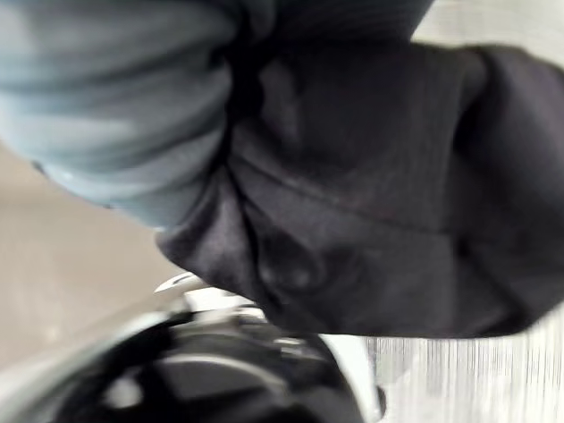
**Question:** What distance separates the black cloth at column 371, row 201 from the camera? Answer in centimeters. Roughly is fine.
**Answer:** 7

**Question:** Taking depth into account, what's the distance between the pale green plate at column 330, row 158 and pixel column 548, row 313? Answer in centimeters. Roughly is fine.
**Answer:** not in view

